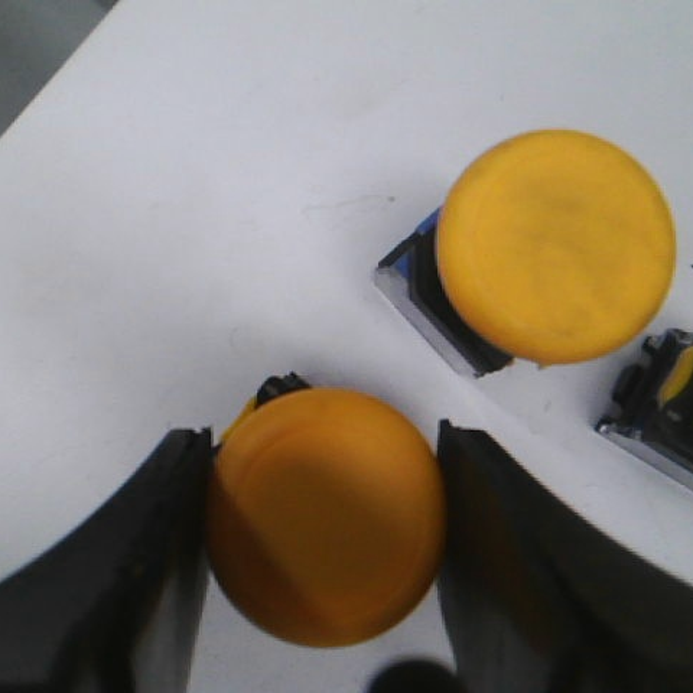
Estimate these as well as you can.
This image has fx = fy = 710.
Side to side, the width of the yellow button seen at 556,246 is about 3.8 cm.
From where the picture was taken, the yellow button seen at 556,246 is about 11.3 cm away.
